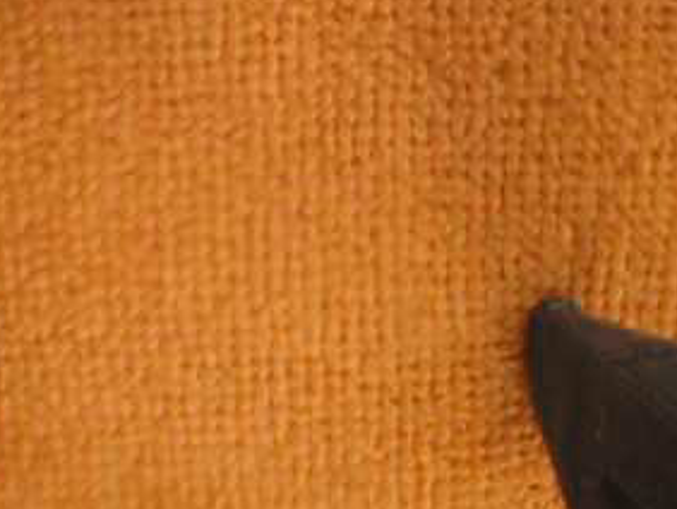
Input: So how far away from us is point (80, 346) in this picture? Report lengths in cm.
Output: The depth is 16.9 cm.
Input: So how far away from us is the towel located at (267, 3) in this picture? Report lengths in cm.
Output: The depth is 16.0 cm.
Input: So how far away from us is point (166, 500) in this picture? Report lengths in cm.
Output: The depth is 17.3 cm.
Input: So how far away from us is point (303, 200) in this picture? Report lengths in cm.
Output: The depth is 16.4 cm.
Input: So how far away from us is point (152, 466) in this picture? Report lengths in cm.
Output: The depth is 17.3 cm.
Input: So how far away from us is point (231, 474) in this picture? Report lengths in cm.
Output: The depth is 17.2 cm.
